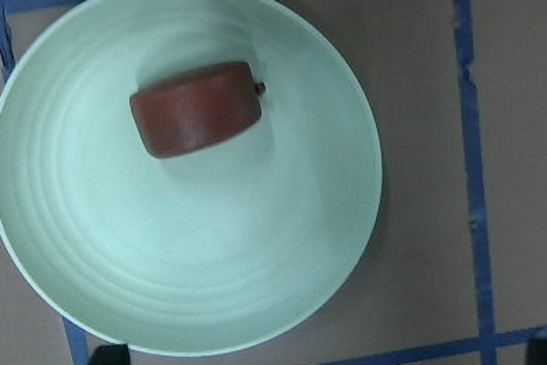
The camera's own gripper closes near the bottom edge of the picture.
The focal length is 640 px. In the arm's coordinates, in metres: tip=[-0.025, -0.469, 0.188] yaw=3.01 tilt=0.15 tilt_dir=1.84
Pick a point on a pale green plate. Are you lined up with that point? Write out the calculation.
Pale green plate: at (206, 251)
Spot straight below the gripper: (275, 146)
Error right in the image ≈ -0.038 m
Error up in the image ≈ -0.061 m
Image right, in the arm's axes = (cos(yaw), sin(yaw)) = (cos(3.01), sin(3.01)) = (-0.991, 0.131)
Image up, in the arm's axes = (-sin(yaw), cos(yaw)) = (-0.131, -0.991)
Move = error right × image right + error up × image up = -0.038 × (-0.991, 0.131) + (-0.061) × (-0.131, -0.991) = (0.046, 0.055) m
Target = tip + move = (-0.025, -0.469) + (0.046, 0.055) = (0.021, -0.414) m
Distance to move = √(0.046² + 0.055²) = 0.072 m
Lined up (within 0.02 m)? 0.072 ≥ 0.02, so no
